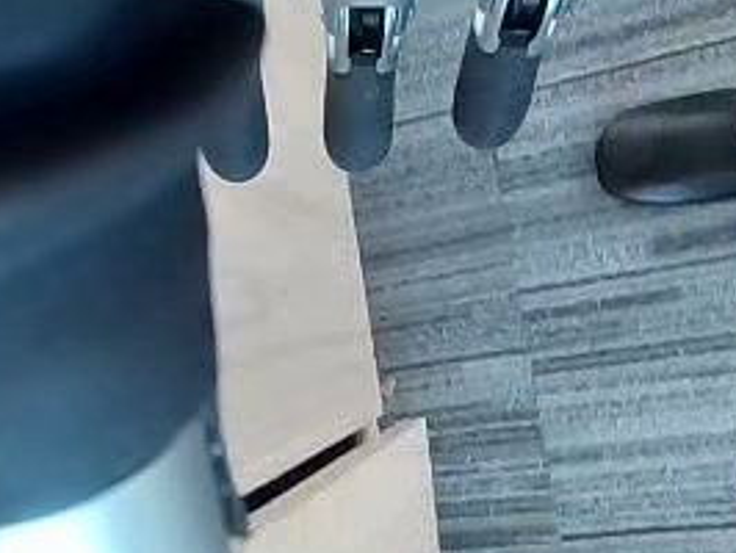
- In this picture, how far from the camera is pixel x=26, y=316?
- Close to 1.7 in.
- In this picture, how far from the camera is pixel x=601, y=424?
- Close to 24.2 in.
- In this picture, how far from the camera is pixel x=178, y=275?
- Close to 2.0 in.
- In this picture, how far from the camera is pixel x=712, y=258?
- Close to 23.6 in.
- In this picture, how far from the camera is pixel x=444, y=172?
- Close to 25.4 in.
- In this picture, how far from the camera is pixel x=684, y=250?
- Close to 23.8 in.
